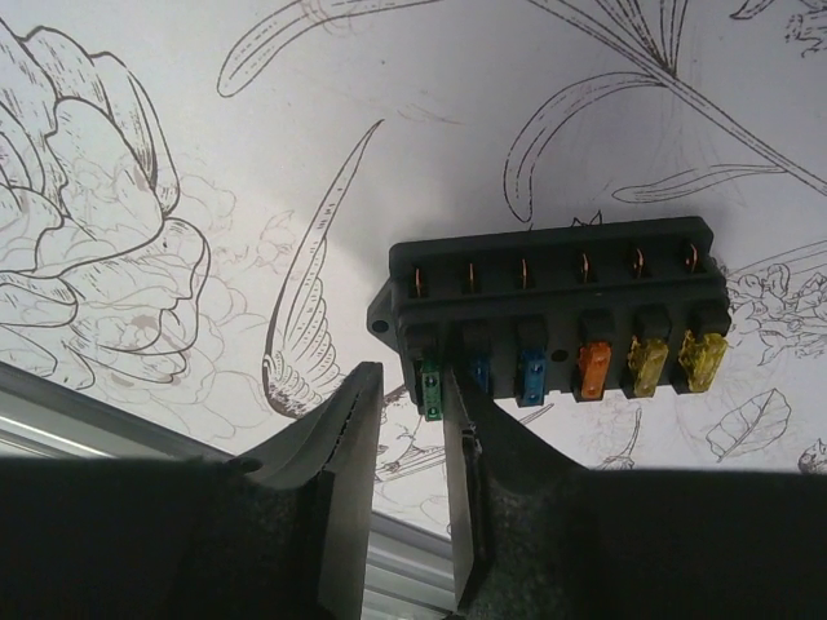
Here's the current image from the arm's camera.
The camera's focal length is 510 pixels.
Prompt: How far must I push the gripper forward so the fingertips line up with the fuse box at (556, 277)?
Response: 18 millimetres.

Prompt: How far are the tips of the gripper jaws from the green fuse at (433, 389)?
Response: 12 millimetres.

Prompt: Is the fuse box at (556, 277) leftward or rightward of the gripper?
Response: Right.

